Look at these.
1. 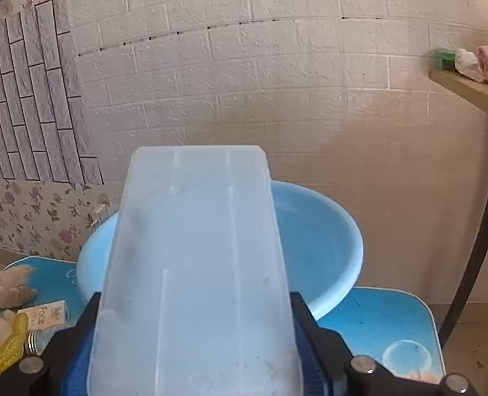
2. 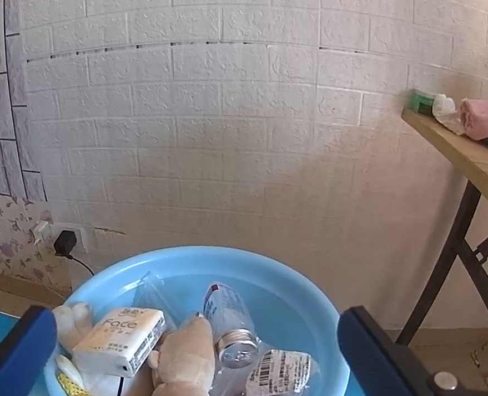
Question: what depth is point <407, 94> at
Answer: 63.7 cm.

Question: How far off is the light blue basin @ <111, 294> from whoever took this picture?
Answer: 31.6 cm.

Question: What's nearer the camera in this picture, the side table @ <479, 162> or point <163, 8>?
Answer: The side table @ <479, 162>.

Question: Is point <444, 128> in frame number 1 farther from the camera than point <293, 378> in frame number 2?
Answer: Yes.

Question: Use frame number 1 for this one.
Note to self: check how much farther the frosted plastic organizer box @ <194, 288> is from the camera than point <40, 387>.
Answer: 4.5 cm.

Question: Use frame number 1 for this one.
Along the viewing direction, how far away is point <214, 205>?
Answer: 13.0 cm.

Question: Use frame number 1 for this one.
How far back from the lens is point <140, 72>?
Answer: 78.1 cm.

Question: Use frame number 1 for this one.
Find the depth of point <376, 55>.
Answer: 64.6 cm.

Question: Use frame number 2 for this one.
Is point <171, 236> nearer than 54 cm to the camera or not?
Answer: No.

